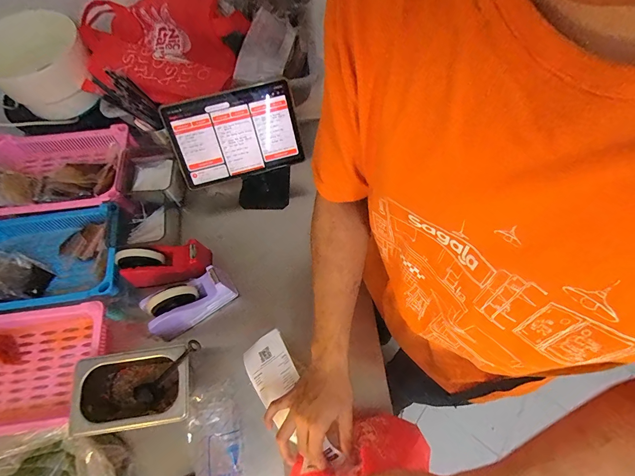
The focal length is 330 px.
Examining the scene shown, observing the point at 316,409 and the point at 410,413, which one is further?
the point at 410,413

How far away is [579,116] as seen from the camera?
16.3cm

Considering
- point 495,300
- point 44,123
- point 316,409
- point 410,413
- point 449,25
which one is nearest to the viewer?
point 449,25

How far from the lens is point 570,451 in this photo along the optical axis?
11.67 inches

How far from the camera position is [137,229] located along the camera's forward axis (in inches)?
27.19

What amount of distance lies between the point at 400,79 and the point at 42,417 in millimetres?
715

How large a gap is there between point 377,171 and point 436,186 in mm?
74

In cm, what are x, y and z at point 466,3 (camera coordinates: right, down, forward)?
(8.4, -13.3, 18.5)

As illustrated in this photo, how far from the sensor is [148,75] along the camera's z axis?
694mm

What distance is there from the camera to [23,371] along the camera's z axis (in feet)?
1.910

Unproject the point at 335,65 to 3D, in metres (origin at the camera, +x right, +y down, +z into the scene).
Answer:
(0.015, -0.147, 0.279)

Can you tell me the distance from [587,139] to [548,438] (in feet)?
0.992

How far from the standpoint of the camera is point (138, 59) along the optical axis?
2.285 feet

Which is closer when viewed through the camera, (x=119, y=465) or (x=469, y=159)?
(x=469, y=159)

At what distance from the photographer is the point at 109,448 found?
0.523 meters

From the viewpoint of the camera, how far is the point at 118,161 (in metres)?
0.684

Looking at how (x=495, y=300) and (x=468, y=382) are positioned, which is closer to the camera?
(x=495, y=300)

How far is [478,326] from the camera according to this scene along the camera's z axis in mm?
314

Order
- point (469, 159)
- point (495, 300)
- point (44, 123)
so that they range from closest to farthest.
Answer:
point (469, 159), point (495, 300), point (44, 123)

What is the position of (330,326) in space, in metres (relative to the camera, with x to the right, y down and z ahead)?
(0.018, 0.124, 0.453)

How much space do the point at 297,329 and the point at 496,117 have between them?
1.947 feet

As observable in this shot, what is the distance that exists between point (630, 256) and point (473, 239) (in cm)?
9.7

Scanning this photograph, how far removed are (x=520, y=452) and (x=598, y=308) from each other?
0.202 meters
